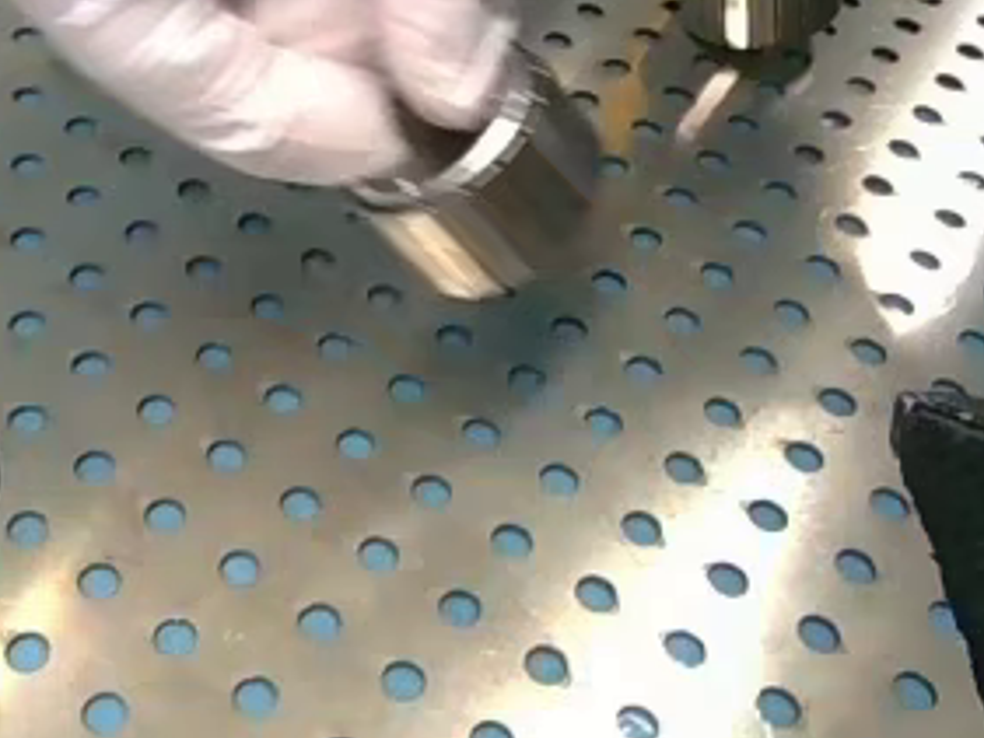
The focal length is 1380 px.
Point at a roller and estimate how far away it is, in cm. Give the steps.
Position in the image: (477, 204)
Endpoints: (412, 264), (589, 120)
Size in the image = √((589 - 412)² + (264 - 120)²) = 228 px
Actual size ≈ 3.7 cm
Distance from the camera = focal length × actual size / size in the image = 1380 × 3.7 / 228 = 22.4 cm
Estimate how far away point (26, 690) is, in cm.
19.7
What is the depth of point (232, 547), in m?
0.216
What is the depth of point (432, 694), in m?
0.200
